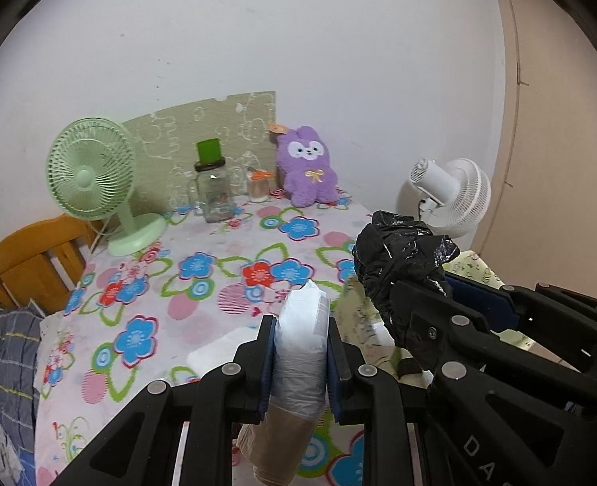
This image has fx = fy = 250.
| the spot at (203, 310) distance to camera | 33.3 centimeters |
| proximity winner the spot at (390, 109) vs the spot at (365, 312) | the spot at (365, 312) |
| shallower of the flowered table located at (198, 284) and the spot at (169, 367) | the spot at (169, 367) |
| the spot at (253, 457) range from camera | 7.1 centimeters |
| line length the spot at (319, 111) to the flowered table located at (198, 284) | 54.5 centimeters |
| distance camera to the spot at (319, 111) | 61.7 centimeters |
| the spot at (281, 211) z distance from camera | 57.5 centimeters |
